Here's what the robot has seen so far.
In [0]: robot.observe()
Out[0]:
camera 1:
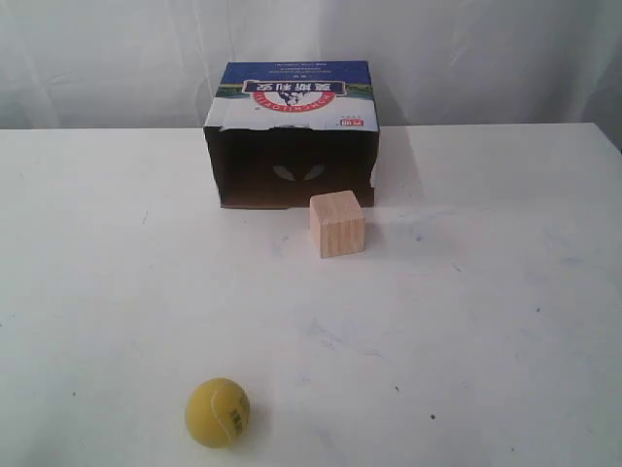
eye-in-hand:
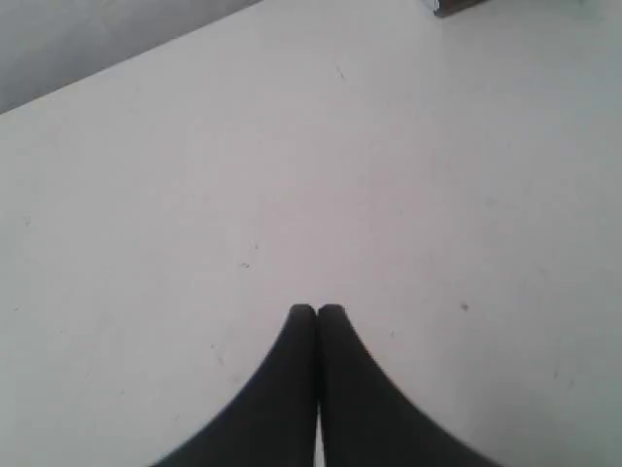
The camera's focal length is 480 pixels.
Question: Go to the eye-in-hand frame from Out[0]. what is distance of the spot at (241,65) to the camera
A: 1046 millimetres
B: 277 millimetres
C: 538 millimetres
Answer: C

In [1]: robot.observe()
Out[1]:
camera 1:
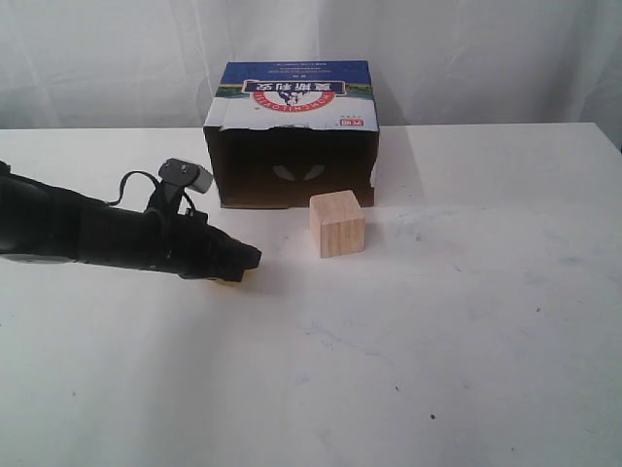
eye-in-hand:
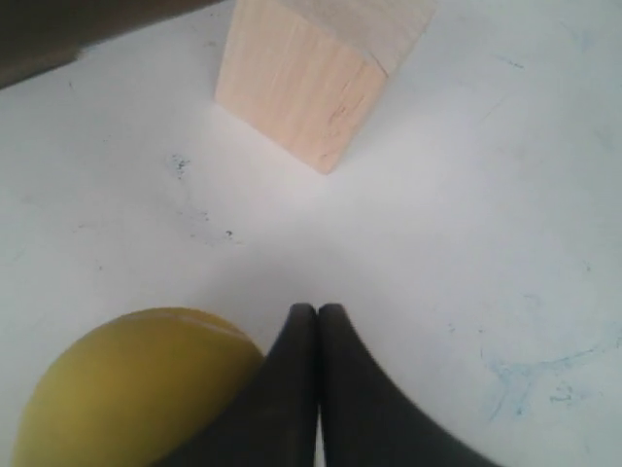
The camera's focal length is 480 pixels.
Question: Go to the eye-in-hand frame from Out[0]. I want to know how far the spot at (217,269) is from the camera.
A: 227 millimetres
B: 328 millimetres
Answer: B

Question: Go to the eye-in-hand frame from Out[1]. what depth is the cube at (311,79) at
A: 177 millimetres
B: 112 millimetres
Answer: A

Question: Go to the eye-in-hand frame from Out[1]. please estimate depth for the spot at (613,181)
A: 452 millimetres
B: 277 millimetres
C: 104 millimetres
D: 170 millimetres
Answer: B

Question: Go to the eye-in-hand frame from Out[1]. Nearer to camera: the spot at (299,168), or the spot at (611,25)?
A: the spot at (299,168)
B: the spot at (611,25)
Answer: A

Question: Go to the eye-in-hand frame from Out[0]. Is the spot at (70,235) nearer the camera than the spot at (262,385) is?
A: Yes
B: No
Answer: B

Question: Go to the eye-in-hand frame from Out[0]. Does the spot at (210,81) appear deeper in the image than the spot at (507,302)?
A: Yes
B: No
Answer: A

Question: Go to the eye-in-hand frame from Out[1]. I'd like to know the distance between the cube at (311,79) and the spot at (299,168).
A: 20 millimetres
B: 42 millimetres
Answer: B

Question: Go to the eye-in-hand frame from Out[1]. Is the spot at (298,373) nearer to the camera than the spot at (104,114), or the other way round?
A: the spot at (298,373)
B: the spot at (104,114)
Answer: A

